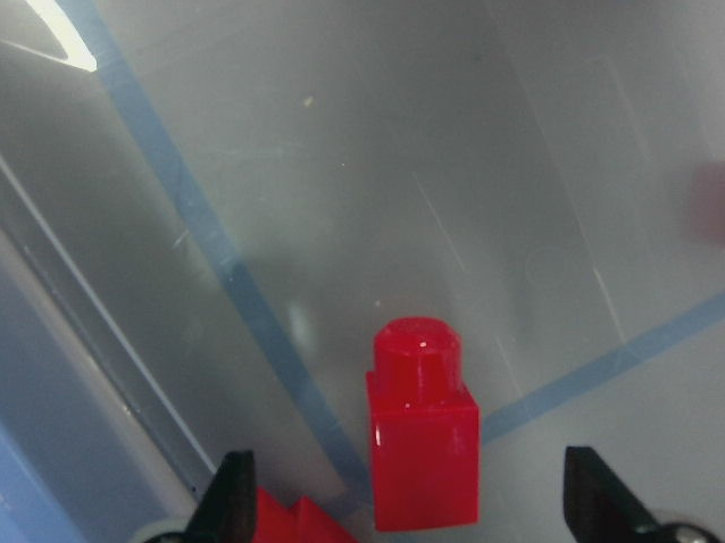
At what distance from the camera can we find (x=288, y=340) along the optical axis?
18.0 cm

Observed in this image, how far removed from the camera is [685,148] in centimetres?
17.7

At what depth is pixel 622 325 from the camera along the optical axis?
18.8 centimetres

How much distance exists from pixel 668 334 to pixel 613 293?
1.08 inches

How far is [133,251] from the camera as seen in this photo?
17.0 centimetres

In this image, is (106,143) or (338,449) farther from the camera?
(338,449)

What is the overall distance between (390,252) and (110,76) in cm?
10.2

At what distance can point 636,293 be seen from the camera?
0.186 meters

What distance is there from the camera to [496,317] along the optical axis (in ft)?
0.602

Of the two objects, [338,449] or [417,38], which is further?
[338,449]

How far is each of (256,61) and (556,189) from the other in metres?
0.105

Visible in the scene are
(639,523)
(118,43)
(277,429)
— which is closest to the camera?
(639,523)

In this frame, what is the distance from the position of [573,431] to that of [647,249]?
7.1cm

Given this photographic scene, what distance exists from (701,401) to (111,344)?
21.3cm

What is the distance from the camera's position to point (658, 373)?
0.630 ft

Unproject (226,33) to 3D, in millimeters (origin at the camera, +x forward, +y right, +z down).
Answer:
(160, -41, -72)

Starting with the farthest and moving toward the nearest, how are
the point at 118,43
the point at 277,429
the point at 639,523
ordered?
the point at 277,429 → the point at 118,43 → the point at 639,523

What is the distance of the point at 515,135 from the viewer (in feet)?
0.564

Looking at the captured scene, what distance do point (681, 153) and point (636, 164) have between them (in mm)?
16

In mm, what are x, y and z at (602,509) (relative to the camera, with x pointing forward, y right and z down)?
(120, 55, 55)

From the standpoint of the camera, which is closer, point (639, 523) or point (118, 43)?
point (639, 523)

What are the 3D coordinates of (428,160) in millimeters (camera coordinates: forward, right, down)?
(172, 22, -36)

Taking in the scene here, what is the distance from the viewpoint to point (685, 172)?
0.178 metres
